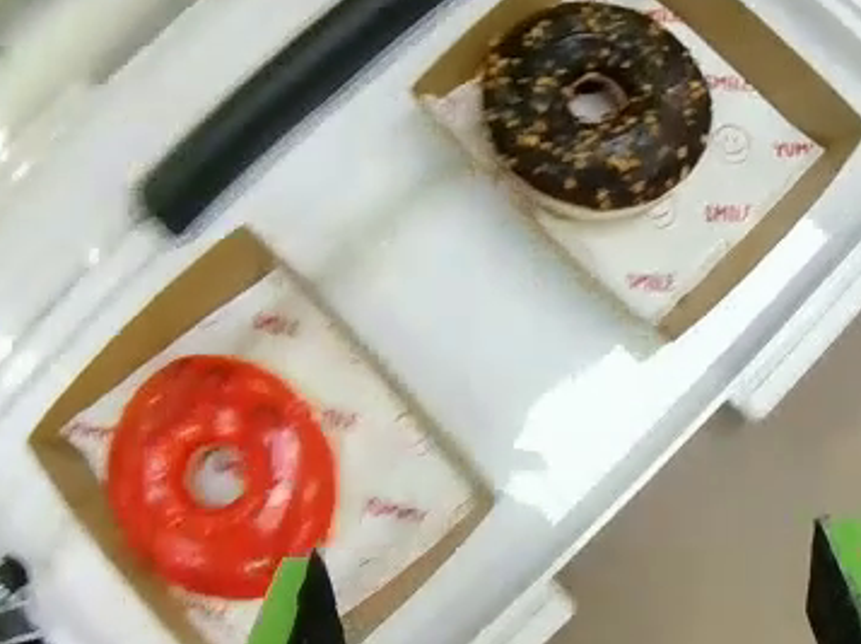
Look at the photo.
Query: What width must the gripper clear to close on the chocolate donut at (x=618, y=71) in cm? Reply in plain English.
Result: The width of the chocolate donut at (x=618, y=71) is 9.1 centimetres.
